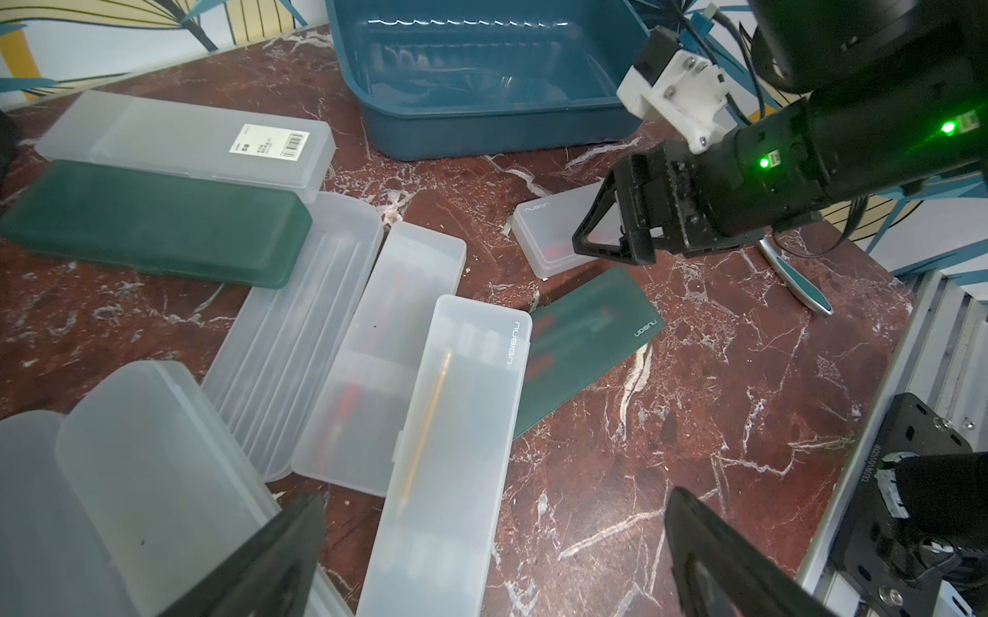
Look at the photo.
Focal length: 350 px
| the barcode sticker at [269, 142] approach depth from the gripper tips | 25.6 cm |
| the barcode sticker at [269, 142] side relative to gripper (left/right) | left |
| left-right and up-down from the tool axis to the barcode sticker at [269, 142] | left by 18.9 cm; up by 7.2 cm |
